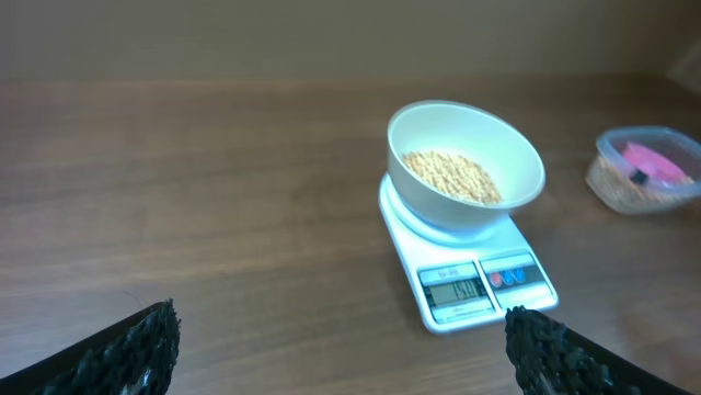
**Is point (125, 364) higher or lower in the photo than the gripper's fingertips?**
lower

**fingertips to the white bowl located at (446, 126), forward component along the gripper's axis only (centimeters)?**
36.4 centimetres

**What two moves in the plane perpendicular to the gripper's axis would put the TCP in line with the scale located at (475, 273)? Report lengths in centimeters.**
13.0 centimetres right and 16.1 centimetres down

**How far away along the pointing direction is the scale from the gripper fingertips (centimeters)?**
22.7 centimetres

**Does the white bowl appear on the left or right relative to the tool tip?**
right

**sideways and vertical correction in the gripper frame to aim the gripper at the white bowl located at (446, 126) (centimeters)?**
11.7 centimetres right and 4.2 centimetres down

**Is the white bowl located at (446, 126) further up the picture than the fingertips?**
yes

